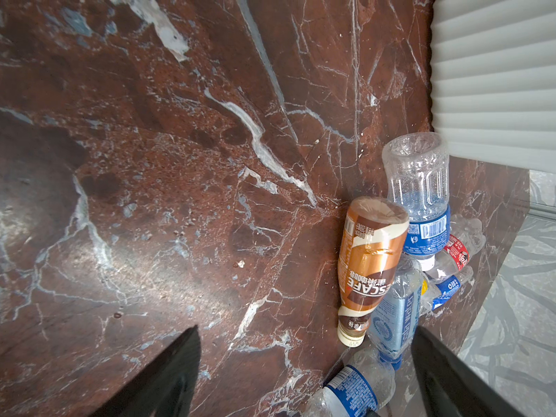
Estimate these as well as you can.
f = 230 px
Seen from the wrist camera, if a straight sideways move brings the gripper against the blue cap located at (384, 358), which side of the blue cap located at (384, 358), left or right, gets touched? left
Sweeping your eyes across from the right edge, would the blue cap located at (384, 358) be seen before or after the midpoint? before
